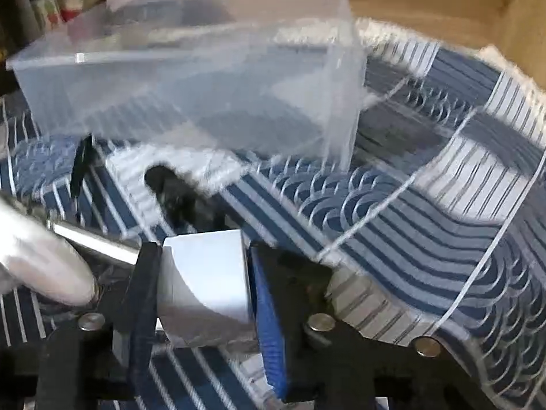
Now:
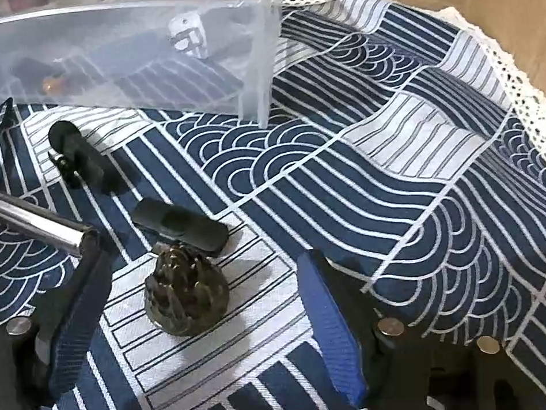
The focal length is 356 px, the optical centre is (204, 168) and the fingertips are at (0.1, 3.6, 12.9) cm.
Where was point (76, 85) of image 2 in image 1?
[155, 122]
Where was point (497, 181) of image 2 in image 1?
[542, 217]
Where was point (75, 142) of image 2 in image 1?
[178, 186]
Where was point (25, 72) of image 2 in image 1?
[99, 106]
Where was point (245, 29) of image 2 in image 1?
[321, 74]
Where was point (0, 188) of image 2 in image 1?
[94, 227]
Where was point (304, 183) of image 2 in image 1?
[387, 226]
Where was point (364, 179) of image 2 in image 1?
[435, 222]
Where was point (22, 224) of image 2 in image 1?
[126, 265]
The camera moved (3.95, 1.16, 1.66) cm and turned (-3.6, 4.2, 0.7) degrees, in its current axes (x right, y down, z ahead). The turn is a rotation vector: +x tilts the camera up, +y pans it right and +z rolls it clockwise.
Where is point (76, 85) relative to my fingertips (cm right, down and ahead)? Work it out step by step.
Same point in image 1: (155, 122)
Lens distortion: too large to triangulate
Depth ≈ 21.9 cm
Right of the camera ≈ -8.4 cm
Down from the camera ≈ -5.5 cm
Offset = (right, down, depth) - fingertips = (-8.4, -5.5, 21.9) - (0.1, 3.6, 12.9) = (-8.5, -9.1, 9.0) cm
Is that point where the fingertips would close? no
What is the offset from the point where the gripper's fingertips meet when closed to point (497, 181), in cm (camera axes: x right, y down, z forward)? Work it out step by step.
Same point in image 1: (542, 217)
Lens distortion: too large to triangulate
Depth ≈ 13.9 cm
Right of the camera ≈ 15.4 cm
Down from the camera ≈ 0.6 cm
Offset = (right, down, depth) - fingertips = (15.4, 0.6, 13.9) - (0.1, 3.6, 12.9) = (15.3, -3.0, 1.0) cm
Is that point where the fingertips would close? no
